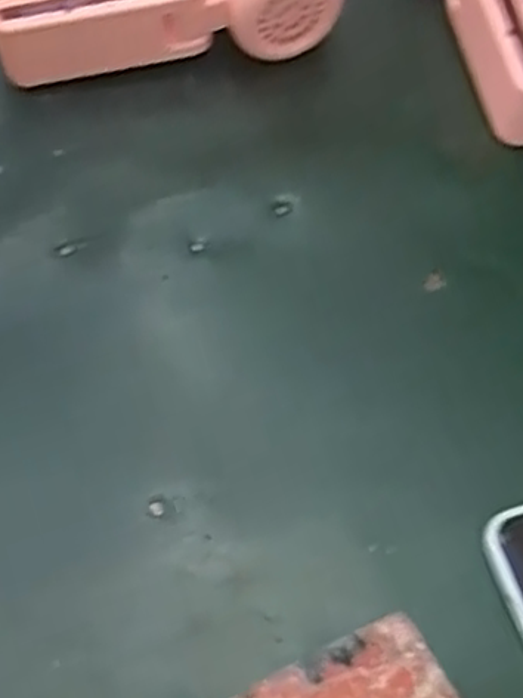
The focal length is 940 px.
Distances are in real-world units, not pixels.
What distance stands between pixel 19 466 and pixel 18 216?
0.131 metres

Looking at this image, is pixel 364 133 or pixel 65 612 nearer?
pixel 65 612

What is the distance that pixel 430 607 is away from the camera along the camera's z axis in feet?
1.182

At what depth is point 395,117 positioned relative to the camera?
1.568 ft

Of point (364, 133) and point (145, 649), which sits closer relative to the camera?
point (145, 649)

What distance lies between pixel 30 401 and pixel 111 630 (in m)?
0.100

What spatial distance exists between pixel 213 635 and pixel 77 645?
54 mm

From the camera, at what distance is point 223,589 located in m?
0.373

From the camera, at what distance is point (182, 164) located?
1.518 ft

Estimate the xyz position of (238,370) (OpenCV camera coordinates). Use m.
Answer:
(-0.010, 0.009, 0.408)

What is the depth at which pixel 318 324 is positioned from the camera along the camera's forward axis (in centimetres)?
42.6

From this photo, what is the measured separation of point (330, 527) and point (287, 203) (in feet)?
0.529

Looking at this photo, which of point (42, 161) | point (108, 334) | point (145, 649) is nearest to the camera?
point (145, 649)

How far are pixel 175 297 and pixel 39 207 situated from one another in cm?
8.7

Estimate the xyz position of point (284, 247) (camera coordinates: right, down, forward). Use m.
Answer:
(0.011, -0.047, 0.443)

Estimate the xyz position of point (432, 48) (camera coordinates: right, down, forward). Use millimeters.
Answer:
(90, -158, 497)

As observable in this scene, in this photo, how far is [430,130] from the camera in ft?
1.557

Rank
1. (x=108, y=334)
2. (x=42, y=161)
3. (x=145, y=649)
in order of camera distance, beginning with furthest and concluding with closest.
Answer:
(x=42, y=161) → (x=108, y=334) → (x=145, y=649)

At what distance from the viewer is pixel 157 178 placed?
461 mm

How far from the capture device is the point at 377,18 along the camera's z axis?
515mm

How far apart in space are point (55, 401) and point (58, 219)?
0.097 metres

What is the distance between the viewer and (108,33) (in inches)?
18.19
